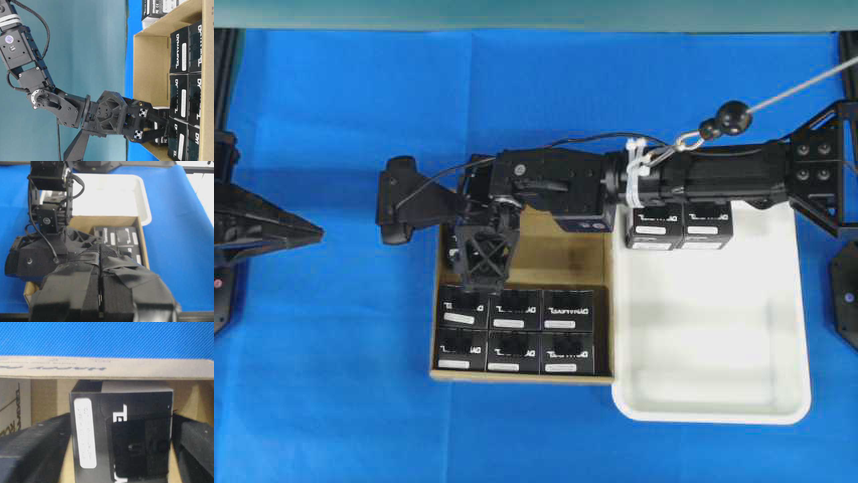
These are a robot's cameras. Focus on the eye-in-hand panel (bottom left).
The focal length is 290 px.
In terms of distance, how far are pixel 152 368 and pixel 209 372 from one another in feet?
0.09

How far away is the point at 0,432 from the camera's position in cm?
13.8

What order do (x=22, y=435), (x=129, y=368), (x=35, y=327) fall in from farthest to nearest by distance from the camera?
1. (x=35, y=327)
2. (x=129, y=368)
3. (x=22, y=435)

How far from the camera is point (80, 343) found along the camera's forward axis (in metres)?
0.17

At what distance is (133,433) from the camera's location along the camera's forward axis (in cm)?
13.4

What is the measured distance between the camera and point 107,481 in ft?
0.47

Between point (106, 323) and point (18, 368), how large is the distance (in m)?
0.06

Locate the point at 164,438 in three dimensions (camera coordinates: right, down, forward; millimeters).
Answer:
(27, 17, 134)

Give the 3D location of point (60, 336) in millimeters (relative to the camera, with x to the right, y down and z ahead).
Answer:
(-28, -38, 175)

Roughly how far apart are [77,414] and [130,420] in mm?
24

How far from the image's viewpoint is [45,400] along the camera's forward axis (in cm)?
18.1

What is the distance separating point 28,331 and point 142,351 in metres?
0.07

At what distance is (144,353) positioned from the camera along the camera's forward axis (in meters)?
0.18

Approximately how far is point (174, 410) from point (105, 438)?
0.219ft

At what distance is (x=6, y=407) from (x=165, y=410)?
7.6cm

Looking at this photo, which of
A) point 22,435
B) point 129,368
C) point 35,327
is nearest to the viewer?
point 22,435

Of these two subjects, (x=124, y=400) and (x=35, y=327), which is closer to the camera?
(x=124, y=400)

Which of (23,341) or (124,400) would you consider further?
(23,341)

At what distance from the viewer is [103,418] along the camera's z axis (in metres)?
0.13

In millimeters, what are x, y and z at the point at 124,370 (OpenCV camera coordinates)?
(8, -15, 139)

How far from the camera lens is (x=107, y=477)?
0.14 m

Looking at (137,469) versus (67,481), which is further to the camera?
(67,481)

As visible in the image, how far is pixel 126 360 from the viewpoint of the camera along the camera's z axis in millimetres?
163
